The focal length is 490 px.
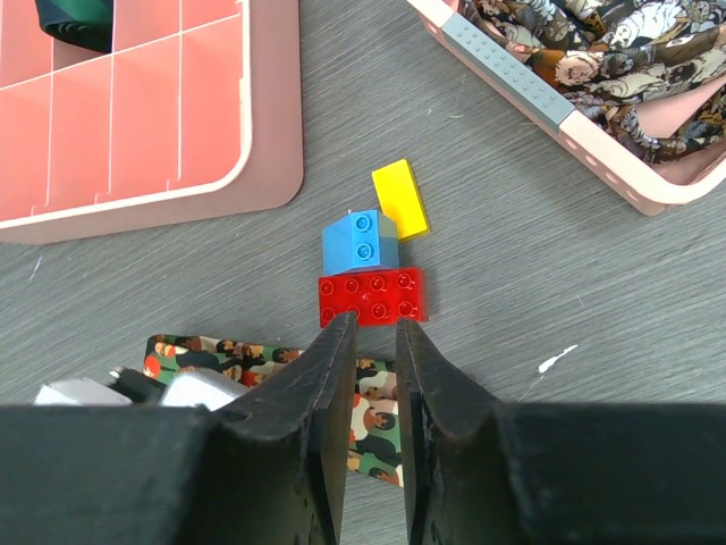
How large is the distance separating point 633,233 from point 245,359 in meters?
0.266

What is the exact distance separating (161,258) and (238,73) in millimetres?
157

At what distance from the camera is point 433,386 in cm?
9.2

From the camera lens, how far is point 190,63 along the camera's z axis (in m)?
0.335

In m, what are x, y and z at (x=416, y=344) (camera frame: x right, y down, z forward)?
(0.013, 0.017, 0.119)

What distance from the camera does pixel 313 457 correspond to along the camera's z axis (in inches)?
3.05

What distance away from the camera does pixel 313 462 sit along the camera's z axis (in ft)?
0.255

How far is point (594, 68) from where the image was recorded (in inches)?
9.71

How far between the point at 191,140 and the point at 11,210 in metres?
0.175

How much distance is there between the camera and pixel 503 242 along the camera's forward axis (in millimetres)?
303

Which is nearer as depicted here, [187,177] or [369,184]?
[187,177]

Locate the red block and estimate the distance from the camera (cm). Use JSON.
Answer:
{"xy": [372, 296], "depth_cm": 28.8}

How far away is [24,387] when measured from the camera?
1.456ft

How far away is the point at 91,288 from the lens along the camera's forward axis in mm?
426

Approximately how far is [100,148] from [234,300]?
16.9 cm

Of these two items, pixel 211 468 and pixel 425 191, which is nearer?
pixel 211 468

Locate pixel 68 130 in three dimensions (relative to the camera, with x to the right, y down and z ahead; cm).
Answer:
(-22.4, -10.8, 38.0)

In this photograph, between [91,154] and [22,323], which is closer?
[91,154]
